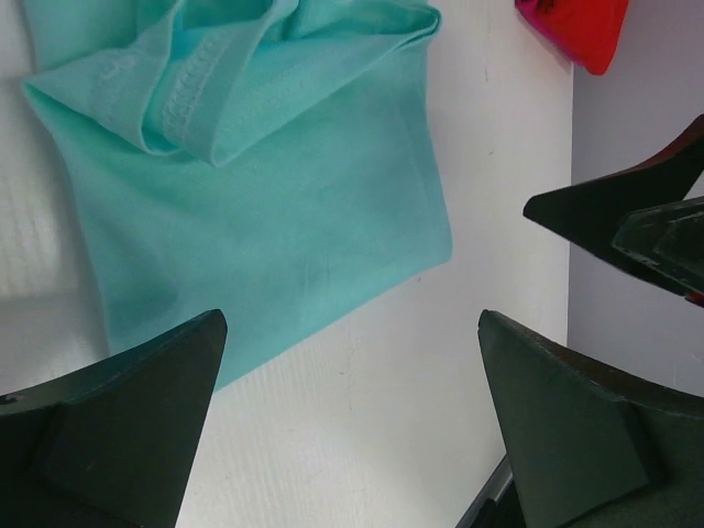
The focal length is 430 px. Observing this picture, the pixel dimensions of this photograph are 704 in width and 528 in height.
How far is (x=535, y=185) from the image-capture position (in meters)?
0.505

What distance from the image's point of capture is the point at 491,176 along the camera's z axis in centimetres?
40.5

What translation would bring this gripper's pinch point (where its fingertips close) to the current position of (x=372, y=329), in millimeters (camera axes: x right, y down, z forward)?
(13, 20, 125)

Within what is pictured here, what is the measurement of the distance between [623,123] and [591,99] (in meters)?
0.055

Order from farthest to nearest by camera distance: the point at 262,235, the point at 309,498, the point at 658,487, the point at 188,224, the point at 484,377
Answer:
the point at 484,377 > the point at 309,498 > the point at 262,235 > the point at 188,224 > the point at 658,487

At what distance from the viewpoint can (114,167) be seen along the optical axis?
142 millimetres

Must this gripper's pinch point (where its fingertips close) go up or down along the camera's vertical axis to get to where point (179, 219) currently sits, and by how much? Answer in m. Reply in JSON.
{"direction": "up", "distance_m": 0.036}

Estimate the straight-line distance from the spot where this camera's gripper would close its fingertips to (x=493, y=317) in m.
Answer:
0.047

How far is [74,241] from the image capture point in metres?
0.140

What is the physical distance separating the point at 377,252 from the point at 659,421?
0.644 feet

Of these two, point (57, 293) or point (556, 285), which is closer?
point (57, 293)

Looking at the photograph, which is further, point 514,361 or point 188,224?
point 188,224

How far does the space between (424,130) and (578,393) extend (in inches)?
9.04

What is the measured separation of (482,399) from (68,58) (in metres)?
0.416

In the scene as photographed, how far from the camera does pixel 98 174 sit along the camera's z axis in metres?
0.139

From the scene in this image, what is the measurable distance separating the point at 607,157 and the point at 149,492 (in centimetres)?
68.1

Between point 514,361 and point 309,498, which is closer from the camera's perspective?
point 514,361

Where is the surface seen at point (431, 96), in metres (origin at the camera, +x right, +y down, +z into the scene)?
(0.056, -0.126, 0.311)

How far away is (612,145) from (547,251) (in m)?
0.187

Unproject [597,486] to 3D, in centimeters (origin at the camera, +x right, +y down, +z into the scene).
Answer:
(4.4, 3.9, 7.7)

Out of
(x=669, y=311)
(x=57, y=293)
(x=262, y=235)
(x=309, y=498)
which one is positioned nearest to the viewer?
(x=57, y=293)

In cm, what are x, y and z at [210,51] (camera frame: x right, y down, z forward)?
(-4.4, -6.7, 13.1)

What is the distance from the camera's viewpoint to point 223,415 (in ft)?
0.631

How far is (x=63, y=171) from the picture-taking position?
0.137 m

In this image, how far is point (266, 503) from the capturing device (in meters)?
0.216

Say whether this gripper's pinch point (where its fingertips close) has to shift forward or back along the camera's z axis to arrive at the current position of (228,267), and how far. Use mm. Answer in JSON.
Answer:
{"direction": "forward", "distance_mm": 28}

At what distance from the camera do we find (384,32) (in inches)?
8.96
